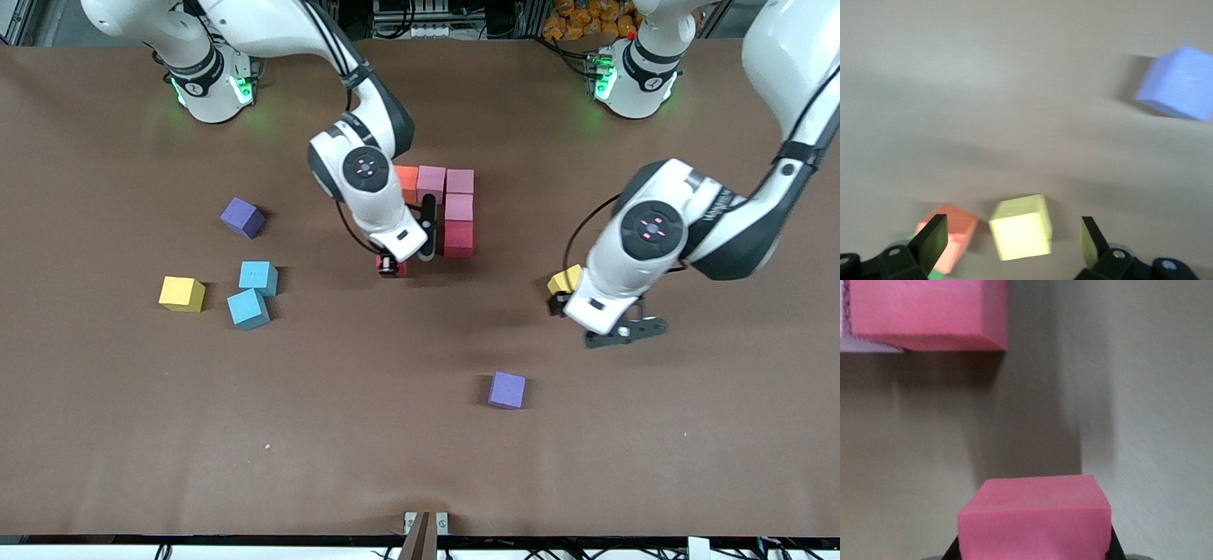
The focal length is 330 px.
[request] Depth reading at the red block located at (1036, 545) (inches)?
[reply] 4.9
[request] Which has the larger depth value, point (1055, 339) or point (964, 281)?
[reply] point (1055, 339)
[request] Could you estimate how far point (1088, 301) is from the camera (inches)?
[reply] 7.8
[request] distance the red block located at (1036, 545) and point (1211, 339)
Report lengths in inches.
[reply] 6.4
